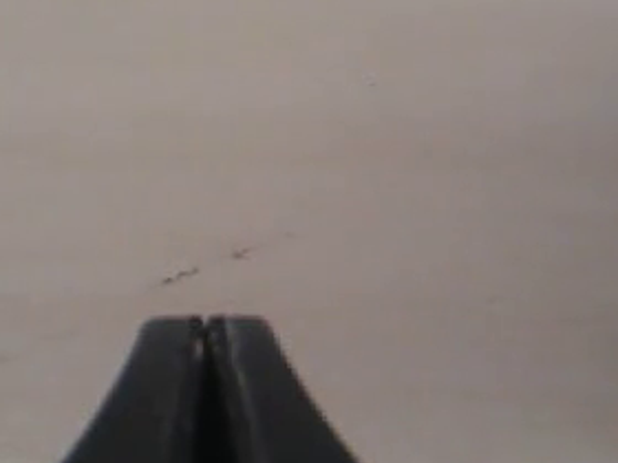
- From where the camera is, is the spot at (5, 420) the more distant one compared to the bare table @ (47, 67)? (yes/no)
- no
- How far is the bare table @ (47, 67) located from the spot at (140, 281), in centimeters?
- 15.2 cm
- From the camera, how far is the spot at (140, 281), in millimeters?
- 384 mm or so.
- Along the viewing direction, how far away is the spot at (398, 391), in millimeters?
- 356 mm or so.
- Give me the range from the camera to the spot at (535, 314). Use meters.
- 0.387 m from the camera.
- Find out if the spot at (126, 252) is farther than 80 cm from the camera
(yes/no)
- no
